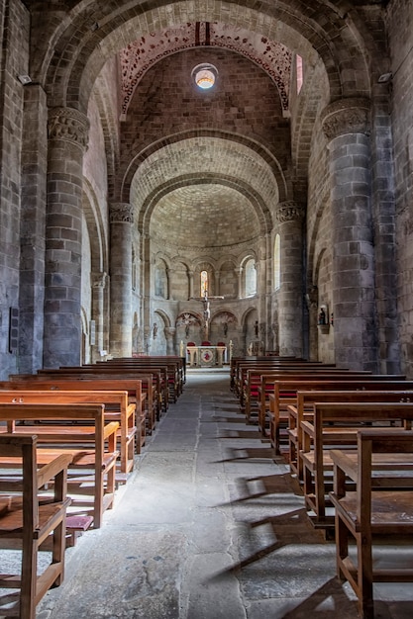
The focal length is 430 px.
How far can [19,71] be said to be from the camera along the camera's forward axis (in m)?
9.52

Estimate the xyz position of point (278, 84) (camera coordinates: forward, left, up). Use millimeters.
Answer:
(17672, -2967, 9245)

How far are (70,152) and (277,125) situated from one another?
10.4 meters

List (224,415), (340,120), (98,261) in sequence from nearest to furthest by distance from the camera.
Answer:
(224,415)
(340,120)
(98,261)

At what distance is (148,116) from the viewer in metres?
17.9

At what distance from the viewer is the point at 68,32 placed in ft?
34.0

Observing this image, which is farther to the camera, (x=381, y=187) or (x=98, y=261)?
(x=98, y=261)

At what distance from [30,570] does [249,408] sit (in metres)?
5.70

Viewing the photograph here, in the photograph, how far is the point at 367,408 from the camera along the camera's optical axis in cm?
298

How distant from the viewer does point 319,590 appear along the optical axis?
2.44 metres

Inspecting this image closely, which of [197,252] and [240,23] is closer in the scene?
[240,23]

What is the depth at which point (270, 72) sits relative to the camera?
58.3 feet

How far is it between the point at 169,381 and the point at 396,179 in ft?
22.3

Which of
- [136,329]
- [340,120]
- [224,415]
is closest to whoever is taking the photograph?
[224,415]

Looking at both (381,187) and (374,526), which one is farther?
(381,187)

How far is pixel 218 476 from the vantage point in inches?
178

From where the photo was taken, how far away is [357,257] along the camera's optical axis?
9516 mm

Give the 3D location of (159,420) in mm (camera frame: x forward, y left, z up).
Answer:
(7773, 840, -2011)

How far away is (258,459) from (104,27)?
36.0 ft

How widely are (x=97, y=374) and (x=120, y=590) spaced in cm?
518

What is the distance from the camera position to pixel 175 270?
27.3 metres

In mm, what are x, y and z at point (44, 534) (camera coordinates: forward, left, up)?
(2180, 822, -1140)

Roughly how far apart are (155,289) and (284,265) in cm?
1107
